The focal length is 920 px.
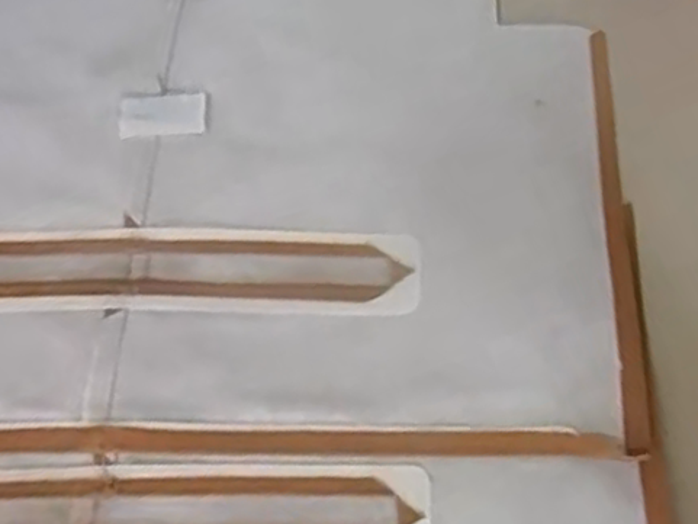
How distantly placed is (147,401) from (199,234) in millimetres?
64

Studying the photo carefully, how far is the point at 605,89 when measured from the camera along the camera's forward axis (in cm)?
36.8

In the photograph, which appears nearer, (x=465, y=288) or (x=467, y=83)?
(x=465, y=288)

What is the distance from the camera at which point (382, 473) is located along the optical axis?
0.31 meters

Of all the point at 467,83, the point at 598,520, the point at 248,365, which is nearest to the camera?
the point at 598,520

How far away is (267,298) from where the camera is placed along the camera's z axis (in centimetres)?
33.3

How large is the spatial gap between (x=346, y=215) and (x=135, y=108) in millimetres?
96

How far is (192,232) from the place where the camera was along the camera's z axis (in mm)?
346

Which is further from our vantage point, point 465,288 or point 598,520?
point 465,288

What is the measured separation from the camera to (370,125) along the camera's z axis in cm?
36.4

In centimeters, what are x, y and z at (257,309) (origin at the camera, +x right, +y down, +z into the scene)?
(-3.0, 1.6, 33.0)

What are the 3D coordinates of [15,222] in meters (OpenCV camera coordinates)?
(-0.121, -0.015, 0.355)

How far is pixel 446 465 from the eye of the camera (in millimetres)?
305

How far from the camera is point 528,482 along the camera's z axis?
0.30 meters

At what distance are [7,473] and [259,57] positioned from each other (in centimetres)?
18.0

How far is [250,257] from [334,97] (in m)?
0.08

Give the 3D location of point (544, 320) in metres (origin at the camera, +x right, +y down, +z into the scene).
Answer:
(0.071, 0.021, 0.324)

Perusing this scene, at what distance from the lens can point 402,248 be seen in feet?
1.11

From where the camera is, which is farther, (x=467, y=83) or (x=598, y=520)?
(x=467, y=83)

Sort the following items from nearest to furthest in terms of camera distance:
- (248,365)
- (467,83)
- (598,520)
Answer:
(598,520), (248,365), (467,83)

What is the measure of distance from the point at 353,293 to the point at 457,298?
3.8 centimetres

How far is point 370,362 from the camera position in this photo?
32.0cm

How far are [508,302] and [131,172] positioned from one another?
15.1 cm
